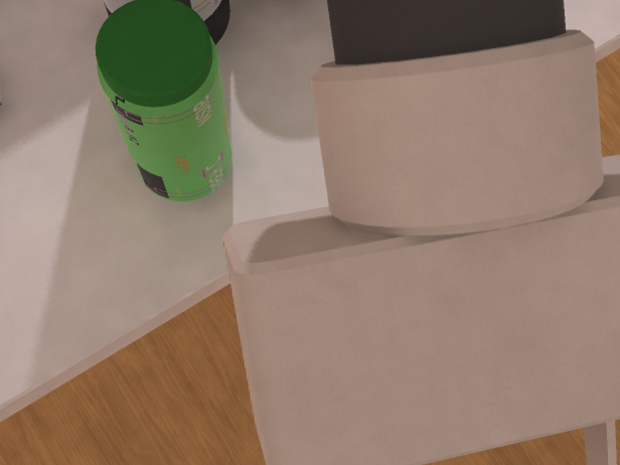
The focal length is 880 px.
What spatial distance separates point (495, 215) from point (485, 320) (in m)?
0.031

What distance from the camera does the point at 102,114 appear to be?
62.6 cm

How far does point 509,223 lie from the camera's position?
0.682ft

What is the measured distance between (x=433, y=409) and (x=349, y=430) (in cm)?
2.2

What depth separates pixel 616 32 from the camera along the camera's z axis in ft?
2.160

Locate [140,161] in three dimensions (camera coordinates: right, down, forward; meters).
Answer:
(-0.106, -0.044, 0.552)

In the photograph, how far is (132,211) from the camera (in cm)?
60.3

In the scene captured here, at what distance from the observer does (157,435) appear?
1.468 meters

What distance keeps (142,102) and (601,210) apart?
0.303 metres

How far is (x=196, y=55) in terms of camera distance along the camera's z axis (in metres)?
0.469

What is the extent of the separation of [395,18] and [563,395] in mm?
106

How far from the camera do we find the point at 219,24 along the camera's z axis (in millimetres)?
631

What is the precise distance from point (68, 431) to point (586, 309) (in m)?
1.363

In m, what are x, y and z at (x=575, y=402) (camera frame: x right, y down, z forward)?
(0.070, 0.045, 0.230)

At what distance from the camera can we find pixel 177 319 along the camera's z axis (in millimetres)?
1532

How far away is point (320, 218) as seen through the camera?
246 mm

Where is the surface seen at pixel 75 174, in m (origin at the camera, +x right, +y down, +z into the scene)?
(-0.161, -0.040, 0.611)
